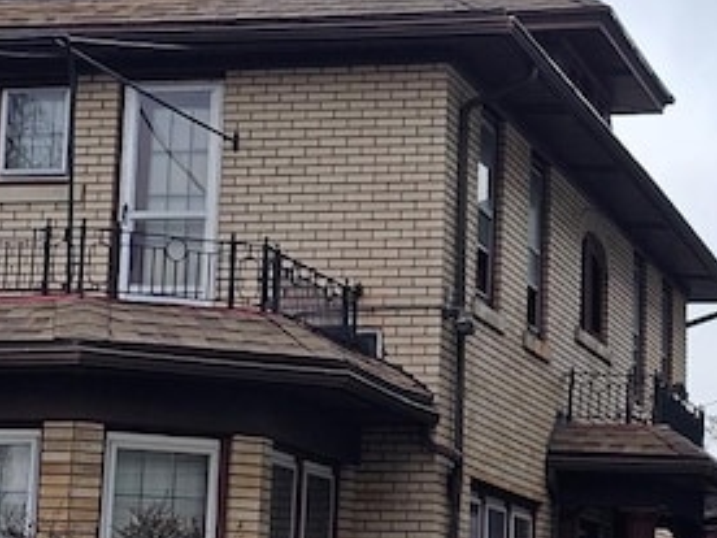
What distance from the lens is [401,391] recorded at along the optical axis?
15.4 metres

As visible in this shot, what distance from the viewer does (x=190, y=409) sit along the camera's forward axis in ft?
47.6

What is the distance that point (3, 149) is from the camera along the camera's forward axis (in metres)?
17.1

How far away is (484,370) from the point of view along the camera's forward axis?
17.5m

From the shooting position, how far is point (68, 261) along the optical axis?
1526cm

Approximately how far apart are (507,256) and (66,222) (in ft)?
12.4

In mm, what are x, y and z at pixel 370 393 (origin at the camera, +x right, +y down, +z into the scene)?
(78, 825, 14722)

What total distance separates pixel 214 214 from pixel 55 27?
5.97 feet

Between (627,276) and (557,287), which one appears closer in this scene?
(557,287)

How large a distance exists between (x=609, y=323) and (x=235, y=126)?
23.5 feet

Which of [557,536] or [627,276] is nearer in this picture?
[557,536]

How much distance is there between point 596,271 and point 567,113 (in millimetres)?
4265

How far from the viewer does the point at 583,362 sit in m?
21.6

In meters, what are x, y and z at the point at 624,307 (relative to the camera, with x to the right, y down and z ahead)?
(2.84, 0.42, 23.65)

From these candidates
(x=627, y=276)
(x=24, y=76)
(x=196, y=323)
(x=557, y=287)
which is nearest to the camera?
(x=196, y=323)

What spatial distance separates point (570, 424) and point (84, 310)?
24.1 ft

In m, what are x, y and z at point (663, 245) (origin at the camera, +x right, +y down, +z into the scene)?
(3.39, -0.26, 24.59)

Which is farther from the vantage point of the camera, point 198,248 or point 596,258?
point 596,258

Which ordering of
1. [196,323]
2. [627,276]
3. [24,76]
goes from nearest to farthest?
[196,323] → [24,76] → [627,276]

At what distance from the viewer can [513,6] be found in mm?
19316

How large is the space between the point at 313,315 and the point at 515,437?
3.24 metres

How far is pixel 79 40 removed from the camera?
16.3m

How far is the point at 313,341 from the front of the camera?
1468cm
